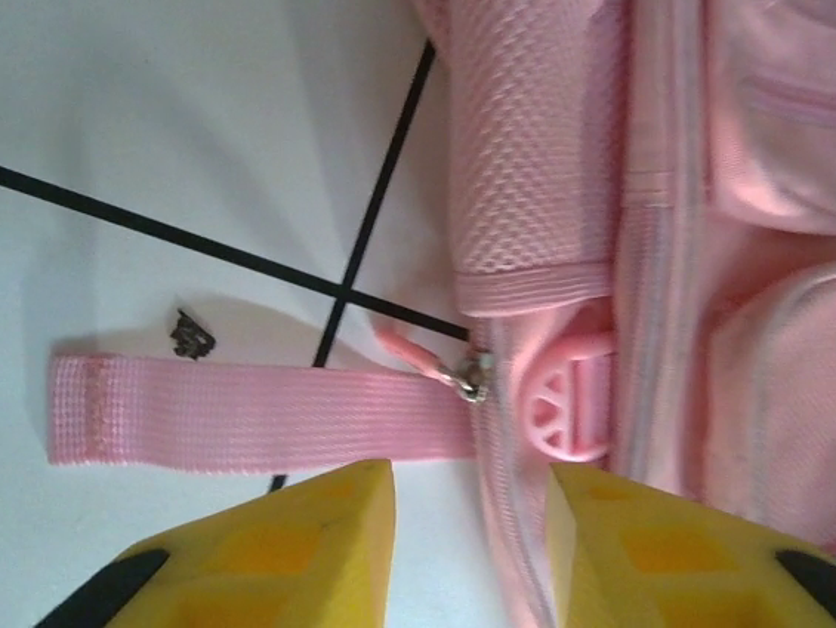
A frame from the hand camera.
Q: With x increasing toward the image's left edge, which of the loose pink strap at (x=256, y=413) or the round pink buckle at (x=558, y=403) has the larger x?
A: the loose pink strap
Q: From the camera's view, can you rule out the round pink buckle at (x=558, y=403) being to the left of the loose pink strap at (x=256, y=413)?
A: yes
